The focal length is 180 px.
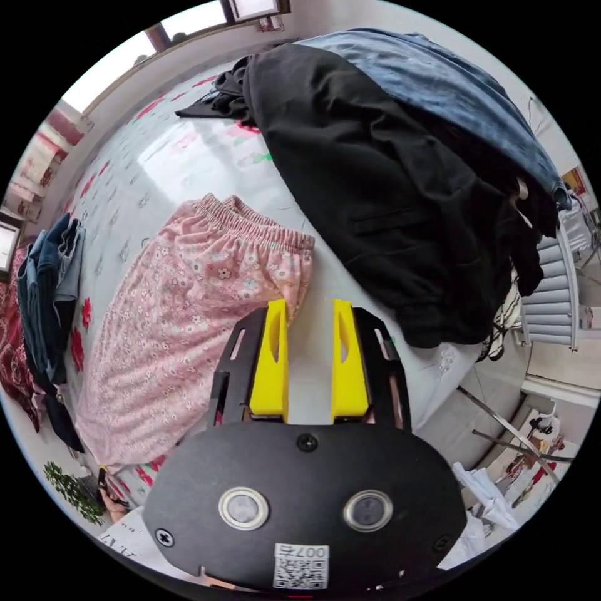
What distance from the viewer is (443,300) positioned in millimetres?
172

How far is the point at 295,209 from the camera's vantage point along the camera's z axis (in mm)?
214

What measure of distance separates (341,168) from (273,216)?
0.352ft

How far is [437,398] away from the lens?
0.189 meters

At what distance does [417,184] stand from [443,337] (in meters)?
0.187

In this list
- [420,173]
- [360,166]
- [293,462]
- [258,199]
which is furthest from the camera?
[258,199]

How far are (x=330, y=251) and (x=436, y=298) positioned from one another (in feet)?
0.451

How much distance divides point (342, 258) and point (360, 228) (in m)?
0.041

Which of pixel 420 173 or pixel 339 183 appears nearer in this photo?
pixel 420 173

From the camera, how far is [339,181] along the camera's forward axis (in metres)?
0.182

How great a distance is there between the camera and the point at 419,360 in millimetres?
194

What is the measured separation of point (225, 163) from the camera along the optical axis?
0.229 meters

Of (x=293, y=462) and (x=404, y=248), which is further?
(x=404, y=248)

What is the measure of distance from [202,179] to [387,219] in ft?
0.988

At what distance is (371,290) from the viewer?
7.40 inches

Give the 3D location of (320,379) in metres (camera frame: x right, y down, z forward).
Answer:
(0.022, 0.088, 0.200)

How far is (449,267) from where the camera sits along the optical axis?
0.159 metres

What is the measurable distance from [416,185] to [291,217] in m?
0.154

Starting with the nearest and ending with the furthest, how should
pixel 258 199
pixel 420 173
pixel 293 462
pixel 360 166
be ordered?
pixel 293 462, pixel 420 173, pixel 360 166, pixel 258 199

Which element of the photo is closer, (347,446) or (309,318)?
(347,446)

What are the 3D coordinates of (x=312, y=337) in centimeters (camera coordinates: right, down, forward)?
(1.2, 3.6, 20.4)

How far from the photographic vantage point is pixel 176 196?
0.757ft

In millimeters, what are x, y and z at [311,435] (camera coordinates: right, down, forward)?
(3, 41, 47)
